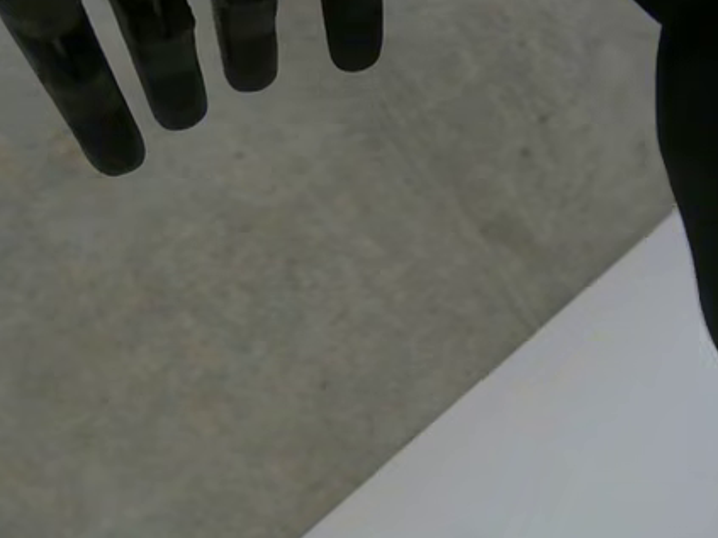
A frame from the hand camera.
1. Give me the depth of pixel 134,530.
59.5 centimetres.
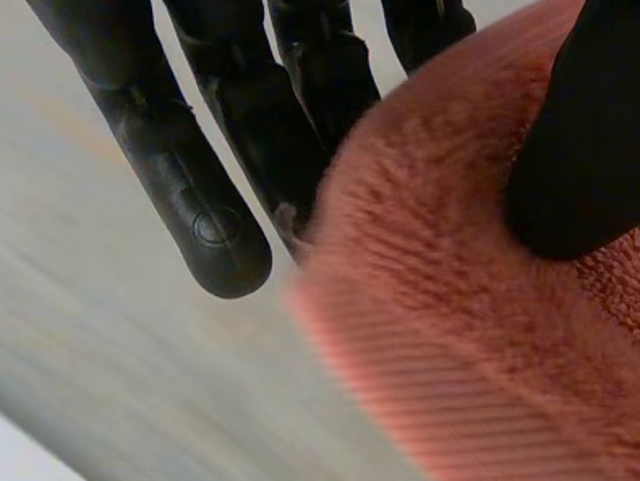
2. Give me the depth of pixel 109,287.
53.2 centimetres.
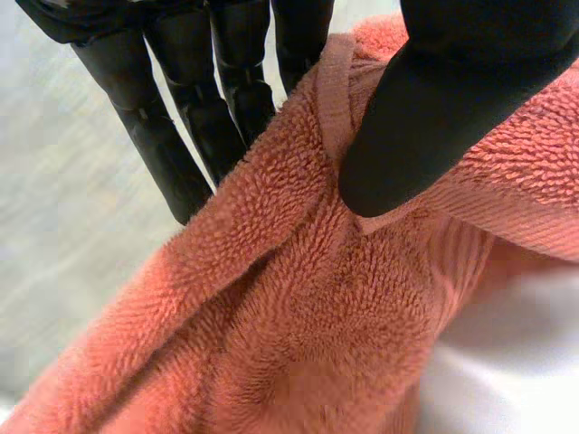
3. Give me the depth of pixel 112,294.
48.0 centimetres.
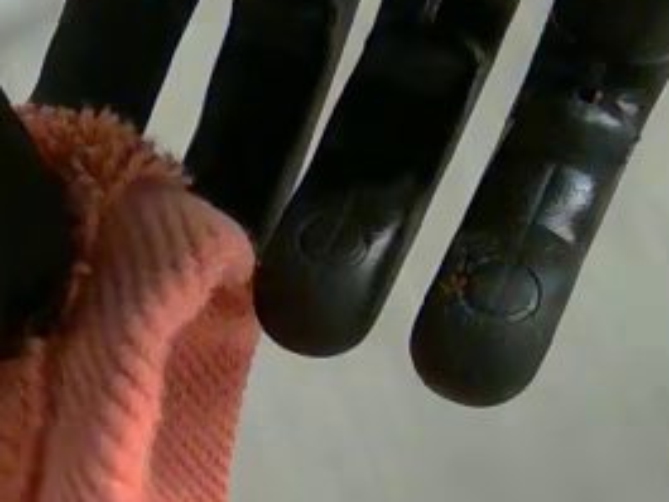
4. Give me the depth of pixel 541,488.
62.3 centimetres.
